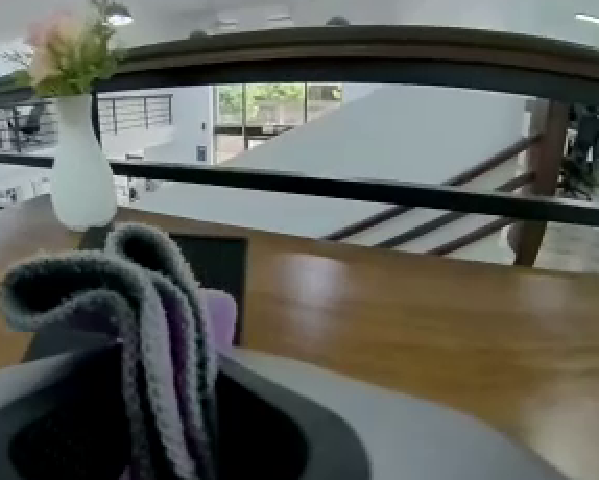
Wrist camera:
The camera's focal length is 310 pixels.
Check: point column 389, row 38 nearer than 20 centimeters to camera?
no

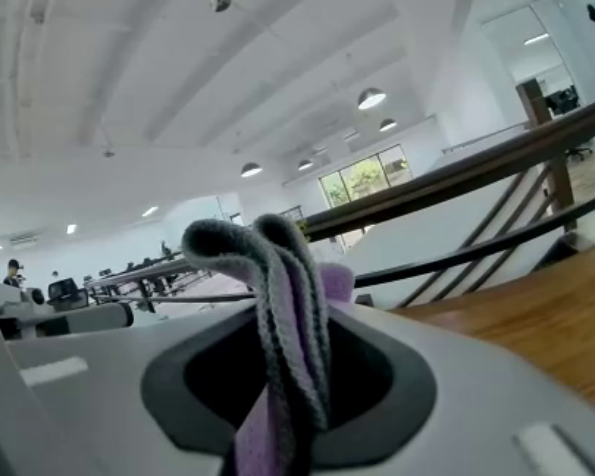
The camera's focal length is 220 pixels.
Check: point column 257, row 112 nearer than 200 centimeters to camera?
no

